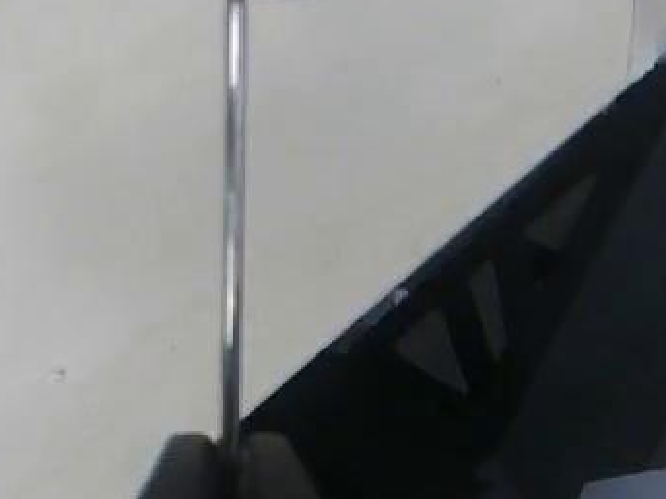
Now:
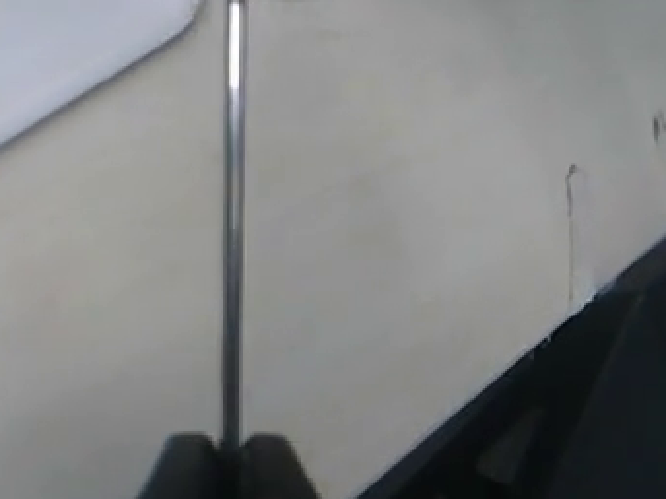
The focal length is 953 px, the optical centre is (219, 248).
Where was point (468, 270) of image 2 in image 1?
[518, 49]
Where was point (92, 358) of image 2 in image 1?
[120, 181]
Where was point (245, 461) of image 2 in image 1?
on the gripper
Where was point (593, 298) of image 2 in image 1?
[654, 65]
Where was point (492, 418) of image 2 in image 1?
[541, 190]
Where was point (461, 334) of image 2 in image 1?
[506, 119]
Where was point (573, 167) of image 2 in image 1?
out of view
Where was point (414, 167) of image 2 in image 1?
out of view
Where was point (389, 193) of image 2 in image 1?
out of view
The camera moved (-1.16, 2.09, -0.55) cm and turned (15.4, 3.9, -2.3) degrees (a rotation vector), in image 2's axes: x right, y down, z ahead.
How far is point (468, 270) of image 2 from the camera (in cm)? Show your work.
In image 1: (518, 49)
Lens distortion: small
Without the rotation = (518, 49) rotated by (-15.4, -3.9, 2.3) degrees = (446, 320)
Disparity in y = 320 - 270 = 50 px
Pixels from centre = 320 - 248 = 72 px
Depth = (focal length · move down - pixels from centre · move ahead) / disparity = (953 · 2.09 - 72 · (-0.55)) / 50 = (1991.77 - (-39.6)) / 50 = 2031.37 / 50 = 40.6 cm
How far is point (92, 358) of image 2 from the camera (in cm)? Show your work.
In image 1: (120, 181)
Lens distortion: small
Without the rotation = (120, 181) rotated by (-15.4, -3.9, 2.3) degrees = (49, 435)
Disparity in y = 435 - 358 = 77 px
Pixels from centre = 435 - 248 = 187 px
Depth = (focal length · move down - pixels from centre · move ahead) / disparity = (953 · 2.09 - 187 · (-0.55)) / 77 = (1991.77 - (-102.85)) / 77 = 2094.62 / 77 = 27.2 cm
